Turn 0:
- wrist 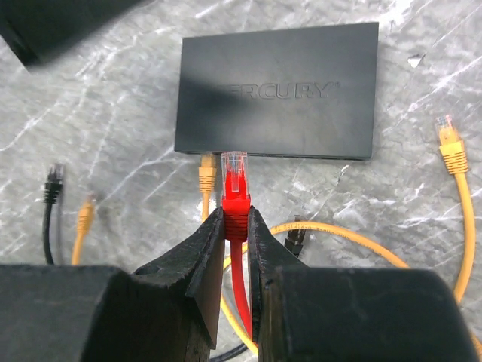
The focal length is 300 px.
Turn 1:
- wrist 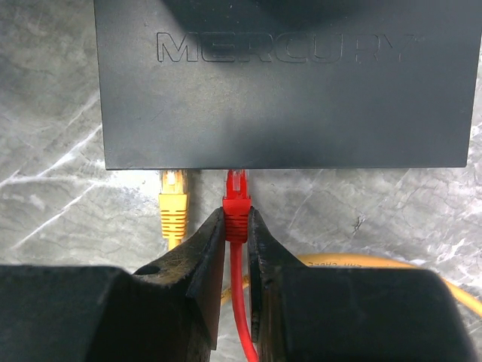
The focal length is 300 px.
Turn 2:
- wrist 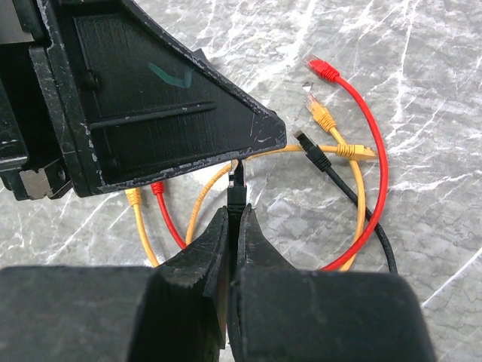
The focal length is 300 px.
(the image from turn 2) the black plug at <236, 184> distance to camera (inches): 5.5
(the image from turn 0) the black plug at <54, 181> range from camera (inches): 12.5
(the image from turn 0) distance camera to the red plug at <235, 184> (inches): 5.4
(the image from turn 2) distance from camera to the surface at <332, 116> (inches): 11.7
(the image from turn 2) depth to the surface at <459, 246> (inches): 9.4
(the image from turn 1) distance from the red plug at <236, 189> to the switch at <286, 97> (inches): 1.9
